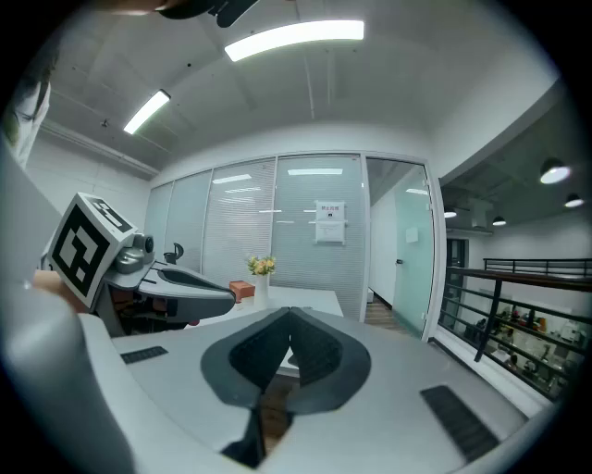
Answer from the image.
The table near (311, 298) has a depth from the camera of 107.3 centimeters.
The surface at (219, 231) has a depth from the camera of 177.4 centimeters.
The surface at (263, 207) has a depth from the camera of 167.6 centimeters.
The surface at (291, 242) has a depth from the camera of 158.6 centimeters.
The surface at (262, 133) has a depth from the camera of 182.0 centimeters.
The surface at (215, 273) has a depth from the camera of 173.8 centimeters.
